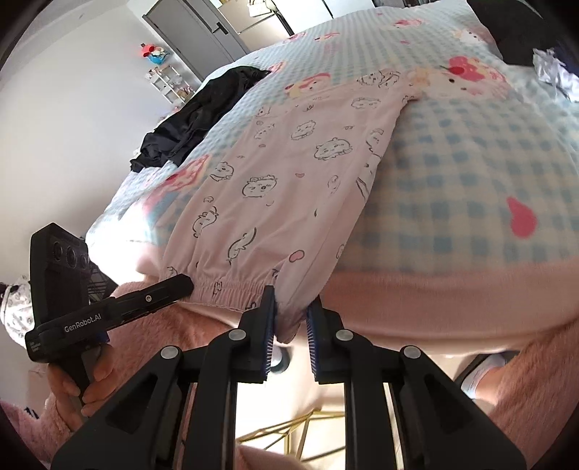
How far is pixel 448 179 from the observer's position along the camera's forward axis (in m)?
0.148

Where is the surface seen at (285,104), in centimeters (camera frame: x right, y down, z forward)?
(-0.4, -24.3, 36.1)

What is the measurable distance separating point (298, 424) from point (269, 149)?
588 millimetres

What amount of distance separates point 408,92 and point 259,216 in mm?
251

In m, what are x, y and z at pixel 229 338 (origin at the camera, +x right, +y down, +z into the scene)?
(-0.022, 0.039, 0.076)

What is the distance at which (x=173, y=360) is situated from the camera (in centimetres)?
6.1

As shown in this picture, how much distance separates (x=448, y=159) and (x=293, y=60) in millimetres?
716

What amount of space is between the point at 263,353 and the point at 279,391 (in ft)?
2.245

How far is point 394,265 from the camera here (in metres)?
0.154

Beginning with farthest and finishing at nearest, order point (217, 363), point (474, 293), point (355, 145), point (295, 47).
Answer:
point (295, 47), point (355, 145), point (474, 293), point (217, 363)

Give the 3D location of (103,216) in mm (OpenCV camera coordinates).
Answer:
(-753, -79, 674)

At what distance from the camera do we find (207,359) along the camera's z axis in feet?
0.209

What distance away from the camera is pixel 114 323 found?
102mm

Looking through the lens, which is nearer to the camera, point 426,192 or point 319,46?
point 426,192

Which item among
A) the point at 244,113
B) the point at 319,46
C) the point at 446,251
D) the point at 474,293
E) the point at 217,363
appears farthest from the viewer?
the point at 319,46

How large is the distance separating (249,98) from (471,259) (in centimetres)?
63.8

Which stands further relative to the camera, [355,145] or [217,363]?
[355,145]

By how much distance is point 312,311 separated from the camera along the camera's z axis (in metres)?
0.098

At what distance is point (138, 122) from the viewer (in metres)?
1.880

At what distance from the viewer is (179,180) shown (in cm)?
37.4

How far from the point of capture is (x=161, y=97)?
1989 mm

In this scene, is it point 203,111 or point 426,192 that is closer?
point 426,192

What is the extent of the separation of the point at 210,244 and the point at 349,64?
1.633ft
